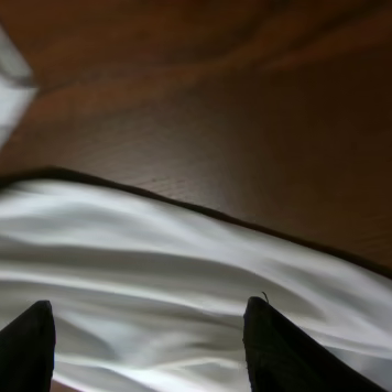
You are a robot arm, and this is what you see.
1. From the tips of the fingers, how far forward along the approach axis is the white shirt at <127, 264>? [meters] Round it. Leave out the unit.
0.13
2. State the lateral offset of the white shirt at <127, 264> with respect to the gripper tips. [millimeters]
left by 14
